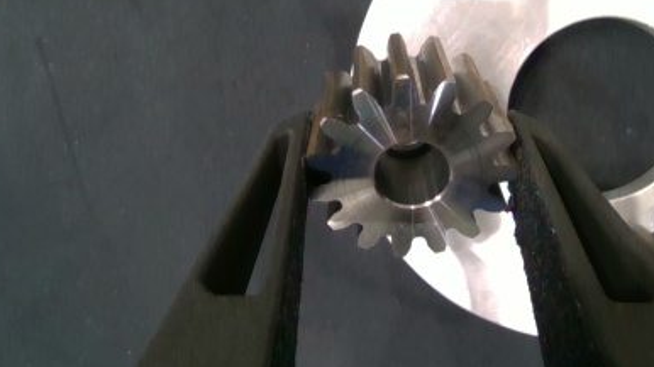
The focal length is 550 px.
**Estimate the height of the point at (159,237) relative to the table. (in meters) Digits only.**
0.000

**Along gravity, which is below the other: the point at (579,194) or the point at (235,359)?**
point at (579,194)

